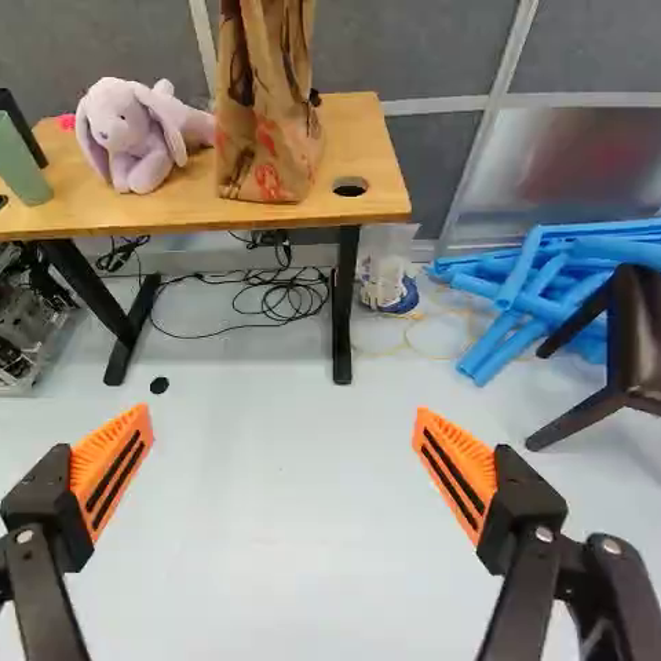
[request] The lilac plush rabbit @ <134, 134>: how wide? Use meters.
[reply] 0.244 meters
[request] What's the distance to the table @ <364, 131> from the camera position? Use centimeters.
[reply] 82.1 centimeters
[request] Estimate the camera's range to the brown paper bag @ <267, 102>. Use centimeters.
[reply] 51.1 centimeters
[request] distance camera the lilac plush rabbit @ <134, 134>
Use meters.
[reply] 0.652 meters
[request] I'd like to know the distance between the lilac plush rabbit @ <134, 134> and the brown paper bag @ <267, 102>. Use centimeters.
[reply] 31.1 centimeters
